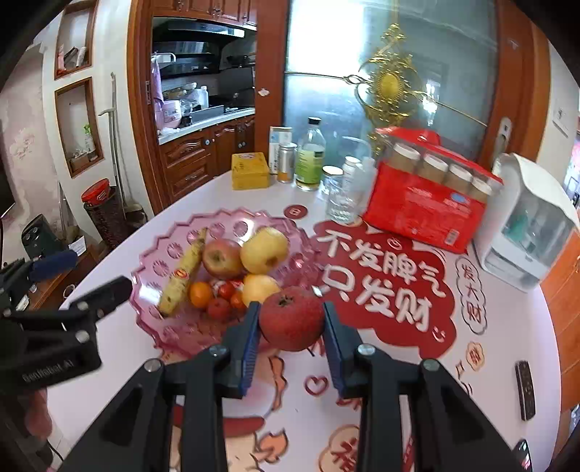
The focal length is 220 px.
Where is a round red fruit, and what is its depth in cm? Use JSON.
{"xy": [292, 320], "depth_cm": 9.5}
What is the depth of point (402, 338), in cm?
28.7
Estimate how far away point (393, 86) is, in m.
0.410
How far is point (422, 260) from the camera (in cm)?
41.5
